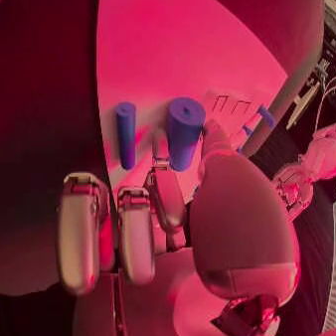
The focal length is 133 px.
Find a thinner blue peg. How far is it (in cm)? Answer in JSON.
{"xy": [126, 132], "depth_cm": 9.1}
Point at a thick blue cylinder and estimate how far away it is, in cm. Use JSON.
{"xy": [184, 130], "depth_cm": 10.9}
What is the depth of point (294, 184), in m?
0.28
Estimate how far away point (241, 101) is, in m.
0.15
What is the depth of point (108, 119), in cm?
8.4
